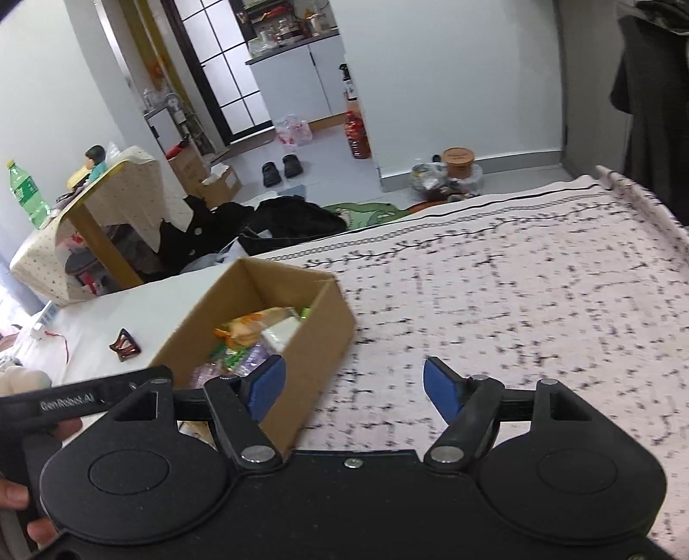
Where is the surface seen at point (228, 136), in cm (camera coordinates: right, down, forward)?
(-129.5, -152.3, 289.3)

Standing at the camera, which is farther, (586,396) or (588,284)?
(588,284)

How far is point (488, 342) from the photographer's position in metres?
0.324

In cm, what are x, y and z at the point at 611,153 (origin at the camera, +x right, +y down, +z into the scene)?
(98.3, -49.9, 84.9)

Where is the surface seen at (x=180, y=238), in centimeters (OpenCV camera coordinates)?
(-79.5, -20.9, 131.5)

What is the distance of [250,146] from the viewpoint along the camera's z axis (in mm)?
2690

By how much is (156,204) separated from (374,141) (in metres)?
0.960

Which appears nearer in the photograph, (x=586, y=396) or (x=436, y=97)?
(x=586, y=396)

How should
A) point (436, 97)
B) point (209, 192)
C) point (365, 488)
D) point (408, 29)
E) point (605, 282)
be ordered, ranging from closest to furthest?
point (365, 488), point (605, 282), point (408, 29), point (436, 97), point (209, 192)

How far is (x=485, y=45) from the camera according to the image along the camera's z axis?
0.955 m

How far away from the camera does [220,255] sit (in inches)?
49.68

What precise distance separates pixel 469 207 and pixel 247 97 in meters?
2.963

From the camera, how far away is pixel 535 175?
1.268 metres

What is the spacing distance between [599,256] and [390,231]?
0.317 metres

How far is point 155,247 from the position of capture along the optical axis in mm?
1156

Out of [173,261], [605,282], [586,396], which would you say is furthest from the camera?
[173,261]

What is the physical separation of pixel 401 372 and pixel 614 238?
354 mm

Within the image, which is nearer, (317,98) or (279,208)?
(279,208)

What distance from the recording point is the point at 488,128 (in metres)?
1.228

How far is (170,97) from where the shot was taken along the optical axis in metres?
2.272

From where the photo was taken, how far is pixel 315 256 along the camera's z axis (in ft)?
1.685

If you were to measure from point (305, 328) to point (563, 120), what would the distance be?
154.2 cm

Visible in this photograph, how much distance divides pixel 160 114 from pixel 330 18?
1.648 metres
